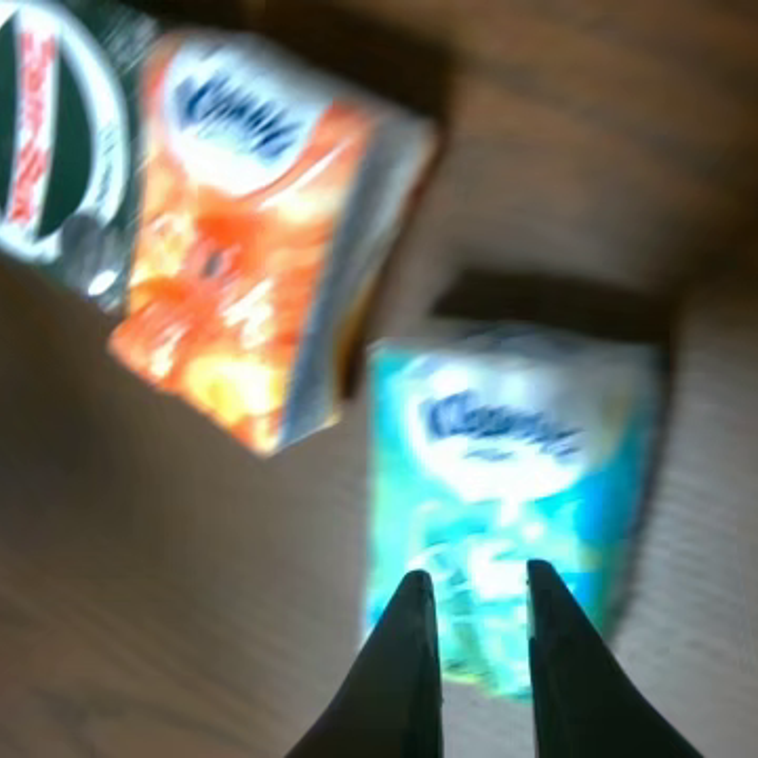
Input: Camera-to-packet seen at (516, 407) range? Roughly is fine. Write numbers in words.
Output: twelve centimetres
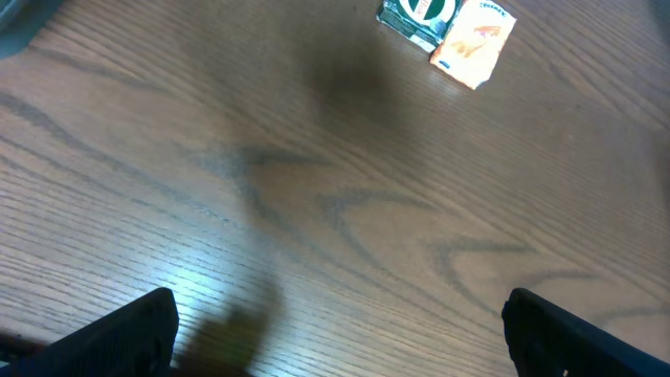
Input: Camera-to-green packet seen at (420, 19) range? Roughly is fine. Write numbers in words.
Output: twenty-nine centimetres
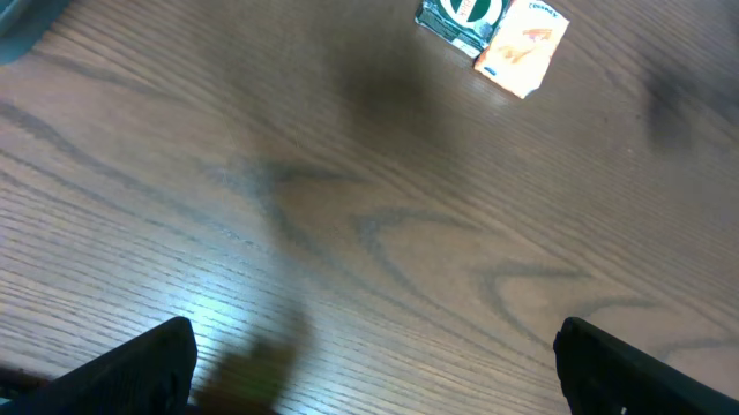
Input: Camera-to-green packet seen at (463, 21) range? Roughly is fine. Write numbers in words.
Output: twenty-nine centimetres
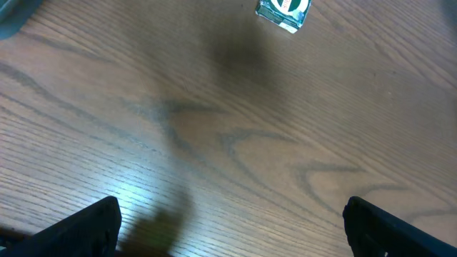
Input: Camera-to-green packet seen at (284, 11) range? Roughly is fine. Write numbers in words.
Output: twenty-nine centimetres
